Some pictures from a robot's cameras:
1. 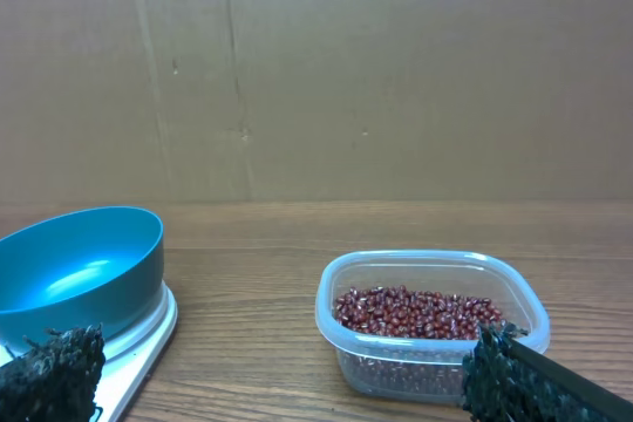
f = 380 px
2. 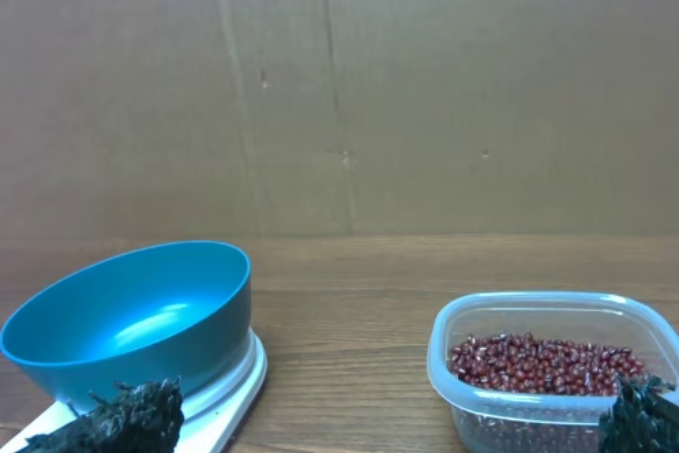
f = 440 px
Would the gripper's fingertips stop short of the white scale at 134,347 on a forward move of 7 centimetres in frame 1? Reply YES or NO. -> YES
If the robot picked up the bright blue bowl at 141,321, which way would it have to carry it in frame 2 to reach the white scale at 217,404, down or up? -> down
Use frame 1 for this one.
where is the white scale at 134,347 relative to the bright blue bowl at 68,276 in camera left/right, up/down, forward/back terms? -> right: 9.7 centimetres, down: 4.9 centimetres, back: 6.9 centimetres
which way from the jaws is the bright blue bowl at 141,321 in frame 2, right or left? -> left
